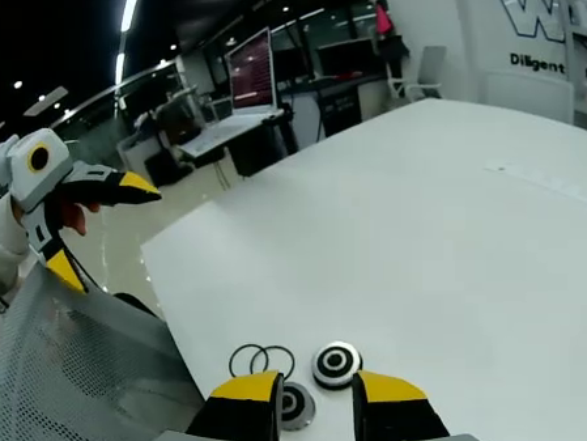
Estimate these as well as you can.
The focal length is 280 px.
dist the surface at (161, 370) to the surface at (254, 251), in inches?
It's about 8.3 in.
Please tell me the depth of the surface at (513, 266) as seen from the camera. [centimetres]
About 24.2 cm.
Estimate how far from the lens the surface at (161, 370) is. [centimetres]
It's roughly 25.9 cm from the lens.
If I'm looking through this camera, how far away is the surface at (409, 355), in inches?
Approximately 8.2 in.
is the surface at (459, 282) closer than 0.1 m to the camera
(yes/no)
No
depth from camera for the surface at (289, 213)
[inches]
The camera is 18.2 in from the surface at (289, 213).
